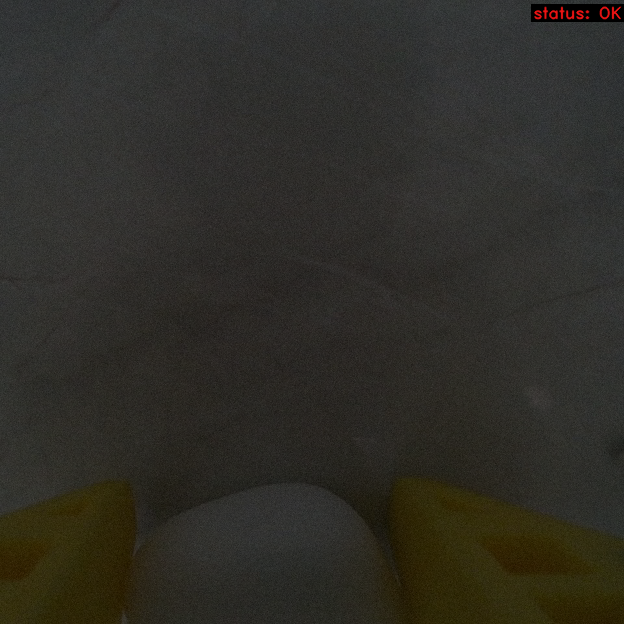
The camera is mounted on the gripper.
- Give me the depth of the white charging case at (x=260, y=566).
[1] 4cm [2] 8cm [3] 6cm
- 2
